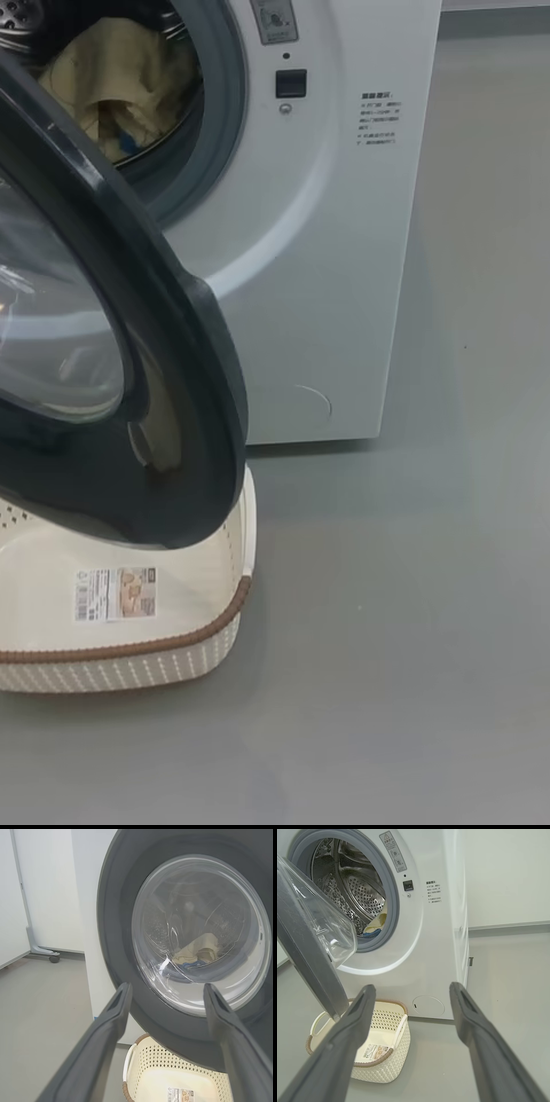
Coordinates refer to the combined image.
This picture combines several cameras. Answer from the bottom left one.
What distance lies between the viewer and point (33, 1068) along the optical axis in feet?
2.16

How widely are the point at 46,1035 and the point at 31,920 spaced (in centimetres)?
79.7

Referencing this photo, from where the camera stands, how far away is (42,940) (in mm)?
1311

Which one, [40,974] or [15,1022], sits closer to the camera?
[15,1022]

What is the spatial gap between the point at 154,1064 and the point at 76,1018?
1.367 feet

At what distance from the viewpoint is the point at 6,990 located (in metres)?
1.07

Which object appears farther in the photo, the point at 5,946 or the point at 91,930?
the point at 5,946

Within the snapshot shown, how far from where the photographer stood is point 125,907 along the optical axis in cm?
43.7

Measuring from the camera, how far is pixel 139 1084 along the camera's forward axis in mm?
568

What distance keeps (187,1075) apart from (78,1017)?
20.20 inches

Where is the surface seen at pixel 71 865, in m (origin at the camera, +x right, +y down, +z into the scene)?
(-0.341, -0.529, 1.021)

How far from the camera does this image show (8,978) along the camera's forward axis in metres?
1.18

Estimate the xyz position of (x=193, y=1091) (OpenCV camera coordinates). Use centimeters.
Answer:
(16.9, 38.0, 53.7)

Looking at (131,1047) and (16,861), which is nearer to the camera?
(131,1047)

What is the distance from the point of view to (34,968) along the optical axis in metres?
1.29

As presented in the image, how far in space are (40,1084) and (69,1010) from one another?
0.35 m

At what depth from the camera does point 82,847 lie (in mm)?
416
